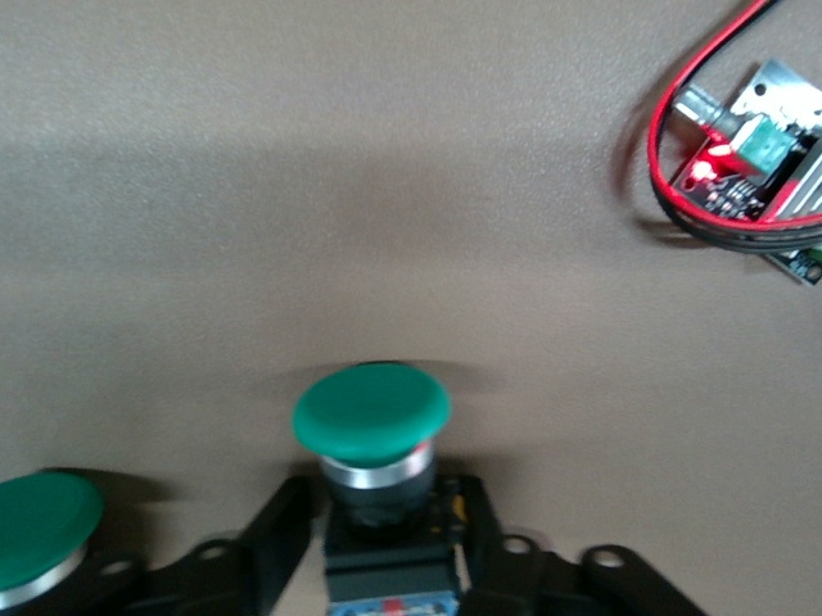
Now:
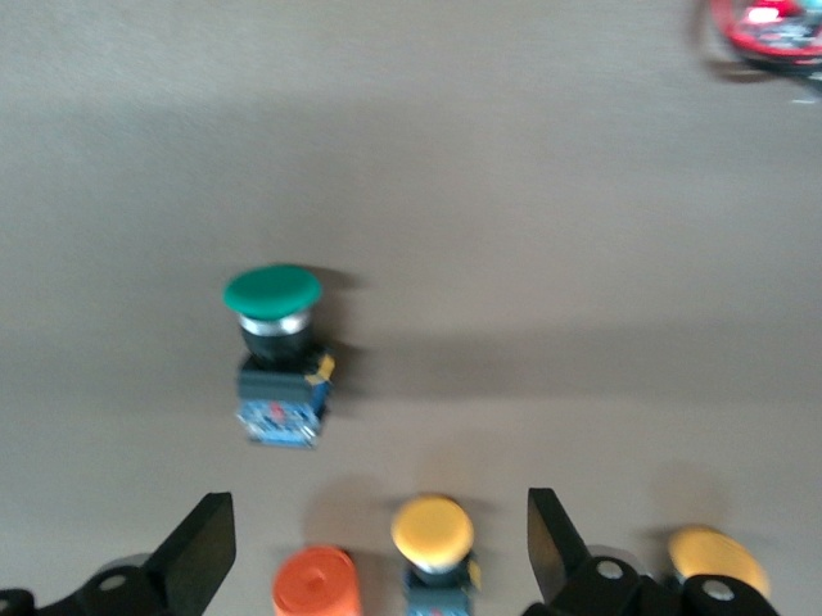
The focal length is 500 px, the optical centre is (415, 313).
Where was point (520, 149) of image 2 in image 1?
[394, 321]
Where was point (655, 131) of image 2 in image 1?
[575, 303]
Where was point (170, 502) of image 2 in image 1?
out of view
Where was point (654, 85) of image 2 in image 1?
[571, 245]
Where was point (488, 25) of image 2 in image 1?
[342, 156]
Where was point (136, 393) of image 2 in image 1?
out of view
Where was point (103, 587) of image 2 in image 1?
on the gripper
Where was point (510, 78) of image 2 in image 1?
[376, 228]
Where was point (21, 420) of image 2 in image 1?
out of view
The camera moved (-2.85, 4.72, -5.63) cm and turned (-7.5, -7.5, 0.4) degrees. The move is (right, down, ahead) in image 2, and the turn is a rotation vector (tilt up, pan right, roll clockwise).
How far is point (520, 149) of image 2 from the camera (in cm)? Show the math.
Same point in image 1: (394, 321)
Lens distortion: small
Corrected for the turn = (394, 321) rotated by (7.5, 7.5, -0.4) degrees = (460, 255)
Disparity in y = 255 - 149 = 106 px
Pixels from centre = 255 - 313 = -58 px
Depth = (focal length * move down - pixels from centre * move ahead) / disparity = (500 * 4.72 - (-58) * (-5.63)) / 106 = (2360 - 326.54) / 106 = 2033.46 / 106 = 19.2 cm
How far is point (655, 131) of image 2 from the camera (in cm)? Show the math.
Same point in image 1: (575, 303)
Lens distortion: small
Corrected for the turn = (575, 303) rotated by (7.5, 7.5, -0.4) degrees = (653, 233)
Disparity in y = 233 - 131 = 102 px
Pixels from centre = 233 - 313 = -80 px
Depth = (focal length * move down - pixels from centre * move ahead) / disparity = (500 * 4.72 - (-80) * (-5.63)) / 102 = (2360 - 450.4) / 102 = 1909.6 / 102 = 18.7 cm
